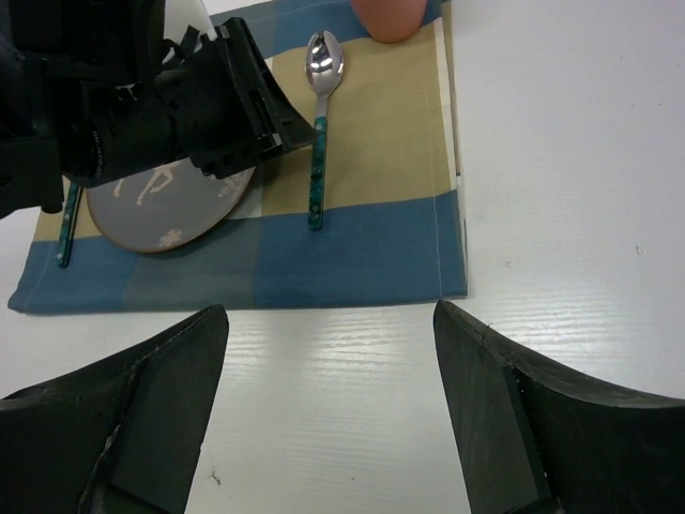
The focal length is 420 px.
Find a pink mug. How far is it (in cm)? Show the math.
Location: (391, 20)
Endpoints: (361, 21), (421, 21)
Apparent size = 421 - 361 = 60 px
Actual size: about 5.8 cm
Distance from the camera = focal length * actual size / apparent size = 420 * 5.8 / 60 = 40.6 cm
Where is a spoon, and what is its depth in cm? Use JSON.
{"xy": [324, 63], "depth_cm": 42.0}
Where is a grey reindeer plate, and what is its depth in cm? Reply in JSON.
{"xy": [153, 211], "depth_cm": 43.5}
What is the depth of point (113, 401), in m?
0.077
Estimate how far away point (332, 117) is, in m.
0.416
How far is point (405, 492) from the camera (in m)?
0.299
